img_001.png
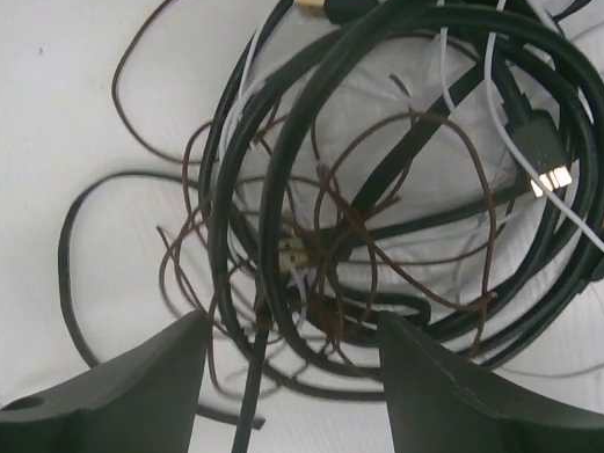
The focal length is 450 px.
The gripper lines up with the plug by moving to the right.
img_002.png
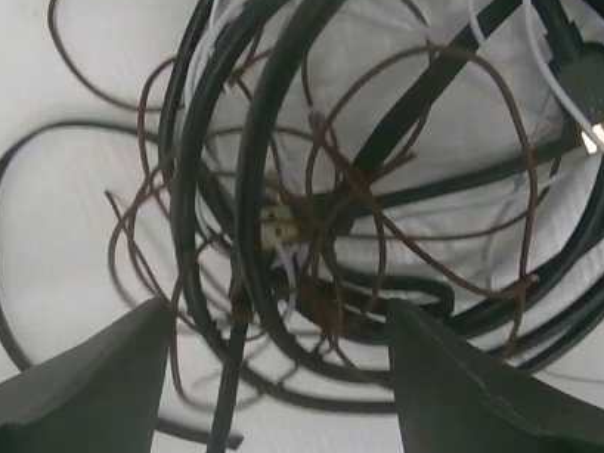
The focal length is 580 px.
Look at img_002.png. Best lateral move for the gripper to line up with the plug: right.
